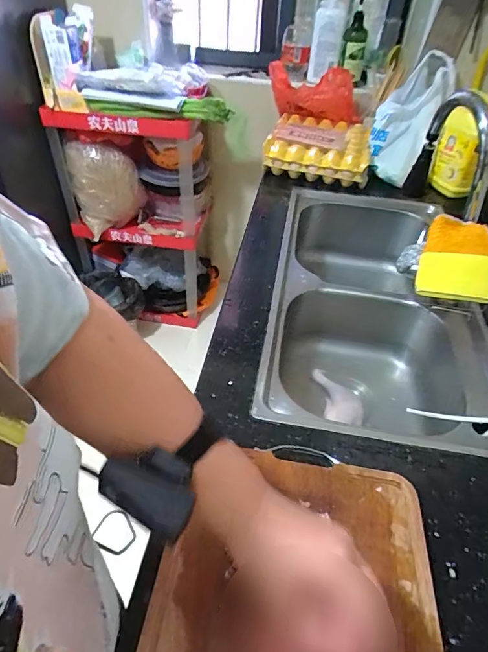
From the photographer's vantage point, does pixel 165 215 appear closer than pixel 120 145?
No

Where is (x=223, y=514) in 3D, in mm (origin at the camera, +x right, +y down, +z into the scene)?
(-15, 143, 314)

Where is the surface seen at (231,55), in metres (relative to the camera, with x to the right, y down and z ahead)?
(-0.048, -1.027, 1.572)

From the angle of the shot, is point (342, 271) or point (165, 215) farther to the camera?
point (165, 215)

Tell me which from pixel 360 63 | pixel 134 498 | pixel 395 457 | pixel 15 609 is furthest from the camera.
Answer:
pixel 360 63

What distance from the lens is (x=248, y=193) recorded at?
1.790m

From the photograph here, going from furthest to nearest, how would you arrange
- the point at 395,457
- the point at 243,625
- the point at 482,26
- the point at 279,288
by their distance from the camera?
the point at 482,26, the point at 279,288, the point at 395,457, the point at 243,625

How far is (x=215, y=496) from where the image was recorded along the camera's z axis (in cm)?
31.4

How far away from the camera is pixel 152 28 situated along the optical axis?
1482 mm

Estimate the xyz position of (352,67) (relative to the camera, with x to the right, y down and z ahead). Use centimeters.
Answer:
(38.6, -91.8, 147.2)

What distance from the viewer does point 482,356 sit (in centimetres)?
76.5

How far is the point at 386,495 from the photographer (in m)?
0.493

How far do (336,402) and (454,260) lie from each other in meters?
0.325

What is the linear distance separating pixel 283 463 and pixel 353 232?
0.829 meters

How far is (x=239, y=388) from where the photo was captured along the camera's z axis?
24.80 inches

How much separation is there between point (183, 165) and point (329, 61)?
0.641 m

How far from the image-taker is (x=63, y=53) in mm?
1265

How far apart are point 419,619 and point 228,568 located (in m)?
0.193

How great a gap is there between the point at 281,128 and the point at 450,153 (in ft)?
1.561

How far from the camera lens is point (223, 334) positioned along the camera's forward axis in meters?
0.731

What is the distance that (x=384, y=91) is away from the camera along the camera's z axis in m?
1.547

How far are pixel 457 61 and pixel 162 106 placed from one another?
86.4cm

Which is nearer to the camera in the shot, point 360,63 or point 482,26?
point 482,26
